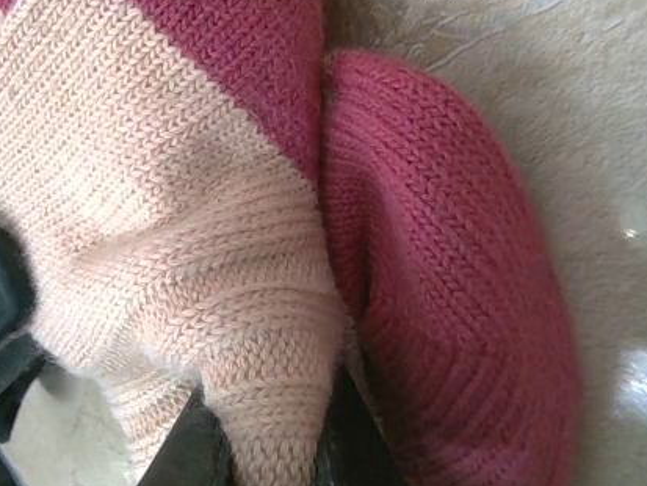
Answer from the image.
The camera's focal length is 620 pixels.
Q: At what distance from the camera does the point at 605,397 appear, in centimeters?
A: 8.2 cm
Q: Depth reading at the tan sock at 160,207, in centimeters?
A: 8.0 cm
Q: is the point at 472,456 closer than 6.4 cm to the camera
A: no
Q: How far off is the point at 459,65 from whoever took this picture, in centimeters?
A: 8.5 cm
